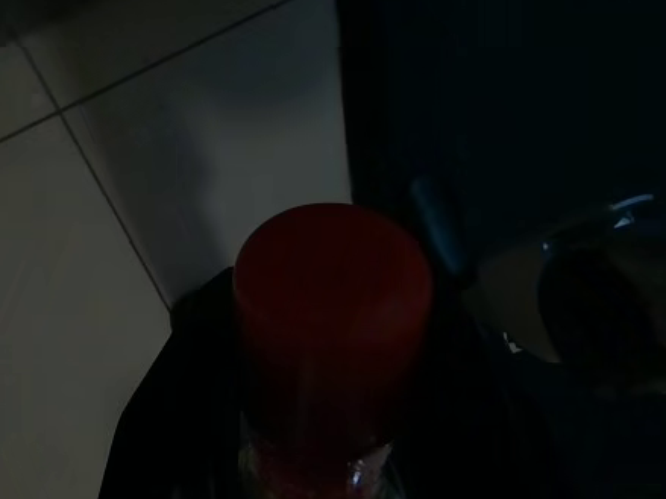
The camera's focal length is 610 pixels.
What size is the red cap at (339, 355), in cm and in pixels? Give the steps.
True size ≈ 3.4 cm
Endpoints: (325, 205), (349, 459)
Apparent size = √((349 − 325)² + (459 − 205)²) = 255 px
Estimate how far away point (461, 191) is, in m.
0.669
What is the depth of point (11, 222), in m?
0.632
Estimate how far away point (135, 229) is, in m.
0.651
